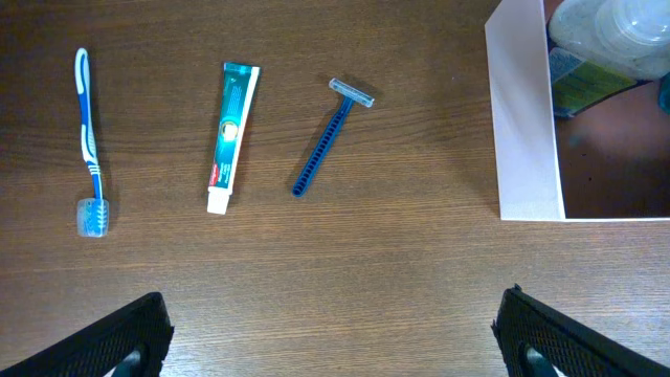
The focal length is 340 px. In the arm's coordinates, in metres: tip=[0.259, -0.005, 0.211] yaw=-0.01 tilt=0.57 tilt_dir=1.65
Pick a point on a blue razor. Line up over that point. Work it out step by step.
Blue razor: at (334, 136)
Where the gripper would land: (347, 251)
Gap right in the image ≈ -0.012 m
Gap up in the image ≈ 0.106 m
Image right, in the arm's axes = (cos(yaw), sin(yaw)) = (cos(-0.01), sin(-0.01)) = (1.000, -0.010)
Image up, in the arm's axes = (-sin(yaw), cos(yaw)) = (0.010, 1.000)
Move = gap right × image right + gap up × image up = -0.012 × (1.000, -0.010) + 0.106 × (0.010, 1.000) = (-0.011, 0.106) m
New position = tip + move = (0.259, -0.005) + (-0.011, 0.106) = (0.248, 0.101) m
Length of the move = √((-0.011)² + 0.106²) = 0.107 m
Lined up already (within 0.02 m)? 0.107 ≥ 0.02, so no
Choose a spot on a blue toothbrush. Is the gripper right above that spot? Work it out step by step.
Blue toothbrush: at (90, 136)
Where the gripper would land: (347, 251)
Gap right in the image ≈ -0.249 m
Gap up in the image ≈ 0.108 m
Image right, in the arm's axes = (cos(yaw), sin(yaw)) = (cos(-0.01), sin(-0.01)) = (1.000, -0.010)
Image up, in the arm's axes = (-sin(yaw), cos(yaw)) = (0.010, 1.000)
Move = gap right × image right + gap up × image up = -0.249 × (1.000, -0.010) + 0.108 × (0.010, 1.000) = (-0.248, 0.110) m
New position = tip + move = (0.259, -0.005) + (-0.248, 0.110) = (0.011, 0.105) m
Length of the move = √((-0.248)² + 0.110²) = 0.271 m
Lined up (within 0.02 m)? 0.271 ≥ 0.02, so no
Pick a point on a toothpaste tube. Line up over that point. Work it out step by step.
Toothpaste tube: at (232, 136)
Where the gripper would land: (347, 251)
Gap right in the image ≈ -0.105 m
Gap up in the image ≈ 0.104 m
Image right, in the arm's axes = (cos(yaw), sin(yaw)) = (cos(-0.01), sin(-0.01)) = (1.000, -0.010)
Image up, in the arm's axes = (-sin(yaw), cos(yaw)) = (0.010, 1.000)
Move = gap right × image right + gap up × image up = -0.105 × (1.000, -0.010) + 0.104 × (0.010, 1.000) = (-0.104, 0.105) m
New position = tip + move = (0.259, -0.005) + (-0.104, 0.105) = (0.155, 0.100) m
Length of the move = √((-0.104)² + 0.105²) = 0.148 m
Lined up already (within 0.02 m)? 0.148 ≥ 0.02, so no
